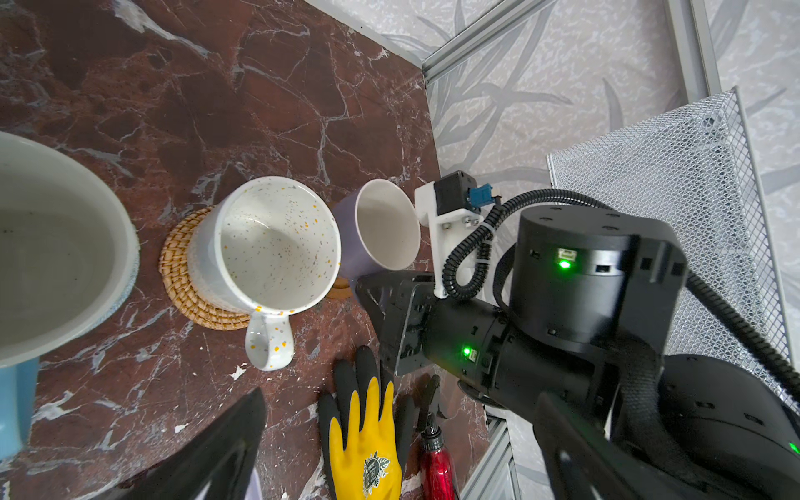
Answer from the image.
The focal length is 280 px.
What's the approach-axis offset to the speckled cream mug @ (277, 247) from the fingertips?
184 millimetres
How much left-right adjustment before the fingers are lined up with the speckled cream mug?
left 114 millimetres
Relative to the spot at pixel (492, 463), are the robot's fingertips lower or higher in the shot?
higher
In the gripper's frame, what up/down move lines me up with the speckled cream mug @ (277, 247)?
down 33 millimetres
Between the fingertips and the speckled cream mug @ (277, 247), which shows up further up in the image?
the speckled cream mug @ (277, 247)
